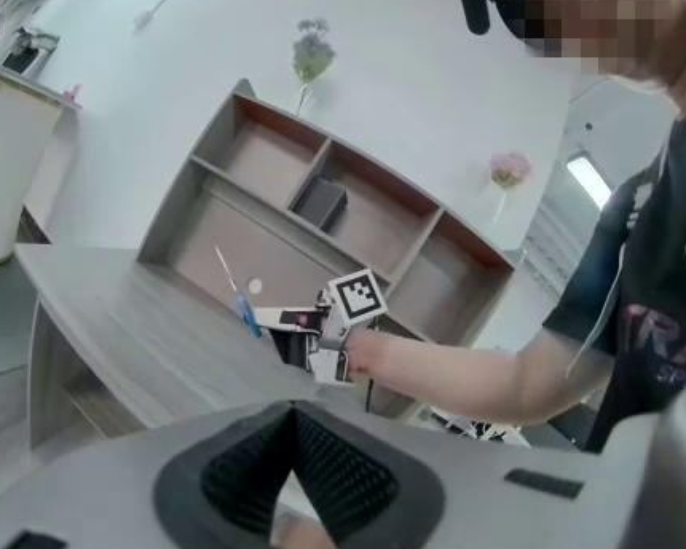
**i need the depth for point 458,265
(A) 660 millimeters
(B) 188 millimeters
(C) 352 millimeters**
A

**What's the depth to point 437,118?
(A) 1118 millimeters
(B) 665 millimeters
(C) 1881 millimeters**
B

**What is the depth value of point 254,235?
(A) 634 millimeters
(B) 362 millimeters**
A

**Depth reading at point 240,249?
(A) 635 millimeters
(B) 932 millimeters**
A

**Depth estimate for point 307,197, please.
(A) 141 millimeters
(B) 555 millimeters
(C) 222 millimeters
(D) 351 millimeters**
B

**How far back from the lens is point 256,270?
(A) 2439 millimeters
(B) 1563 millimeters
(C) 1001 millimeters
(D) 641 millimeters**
D

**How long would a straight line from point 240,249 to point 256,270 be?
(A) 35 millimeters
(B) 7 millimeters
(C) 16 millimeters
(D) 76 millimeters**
D

